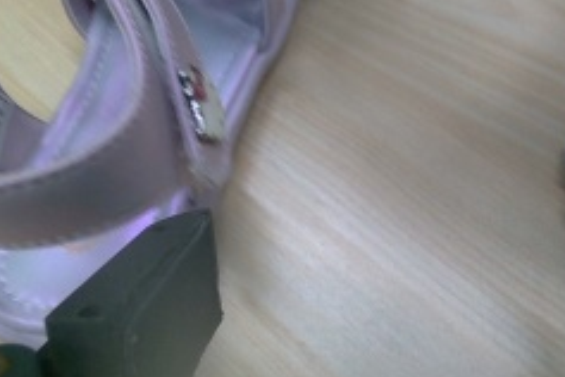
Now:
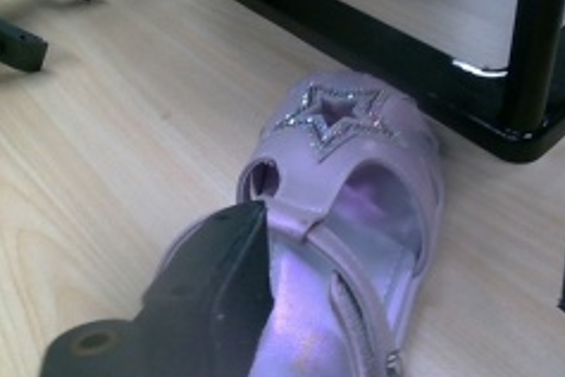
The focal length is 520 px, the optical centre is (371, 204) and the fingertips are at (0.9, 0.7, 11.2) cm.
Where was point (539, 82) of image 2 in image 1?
out of view
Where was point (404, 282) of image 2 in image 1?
[247, 58]
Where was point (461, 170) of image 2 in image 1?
out of view
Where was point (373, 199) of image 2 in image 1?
out of view
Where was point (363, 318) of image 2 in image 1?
[151, 22]
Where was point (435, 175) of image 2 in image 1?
out of view
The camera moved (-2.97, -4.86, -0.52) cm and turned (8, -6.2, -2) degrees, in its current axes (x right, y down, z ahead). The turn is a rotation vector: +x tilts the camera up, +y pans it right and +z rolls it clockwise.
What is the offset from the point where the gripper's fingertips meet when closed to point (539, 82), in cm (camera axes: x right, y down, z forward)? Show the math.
Same point in image 1: out of view, so can't triangulate
Estimated depth ~ 19.2 cm
Right of the camera = (x - centre x) * depth / focal length = (539 - 371) * 19.2 / 520 = 6.2 cm
Down from the camera = (y - centre y) * depth / focal length = (82 - 204) * 19.2 / 520 = -4.5 cm
From the fingertips = (right, down, depth) - fingertips = (6.2, -4.5, 19.2) - (0.9, 0.7, 11.2) = (5.3, -5.2, 8.0) cm
Between the fingers? no
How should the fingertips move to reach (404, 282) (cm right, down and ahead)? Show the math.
Same point in image 1: (247, 58)
Lens distortion: small
Without the rotation = (247, 58) rotated by (-8, 6.2, 2) degrees = (312, 133)
Shift in y = 133 - 282 = -149 px
Pixels from centre = 133 - 204 = -71 px
Depth = (focal length * move down - pixels from centre * move ahead) / shift = (520 * (-4.86) - (-71) * (-0.52)) / (-149) = (-2527.2 - 36.92) / (-149) = -2564.12 / (-149) = 17.2 cm
Right of the camera = (x - centre x) * depth / focal length = (404 - 371) * 17.2 / 520 = 1.1 cm
Down from the camera = (y - centre y) * depth / focal length = (282 - 204) * 17.2 / 520 = 2.6 cm
From the fingertips = (right, down, depth) - fingertips = (1.1, 2.6, 17.2) - (0.9, 0.7, 11.2) = (0.2, 1.9, 6.0) cm
Between the fingers? no
